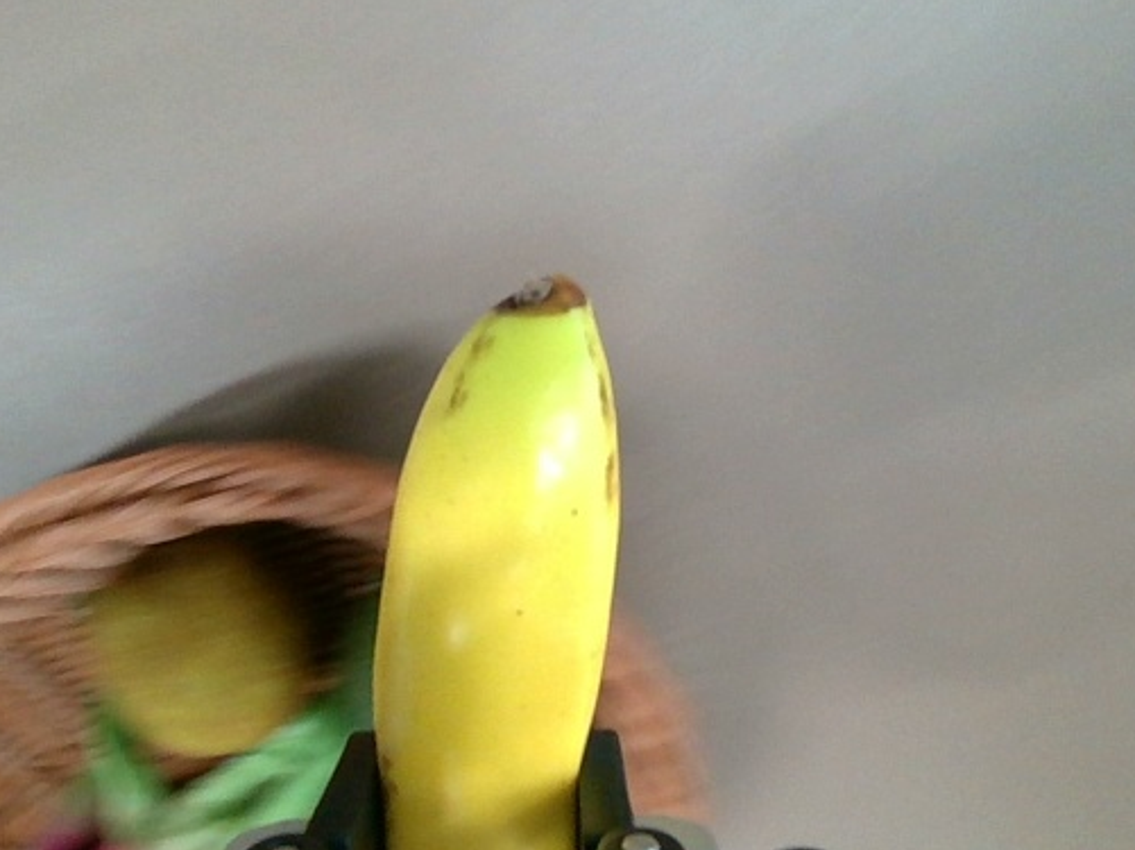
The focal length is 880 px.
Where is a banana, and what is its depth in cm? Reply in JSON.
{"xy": [506, 504], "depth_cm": 12.4}
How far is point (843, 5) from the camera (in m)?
0.24
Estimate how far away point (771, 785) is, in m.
0.33
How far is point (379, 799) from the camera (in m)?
0.14
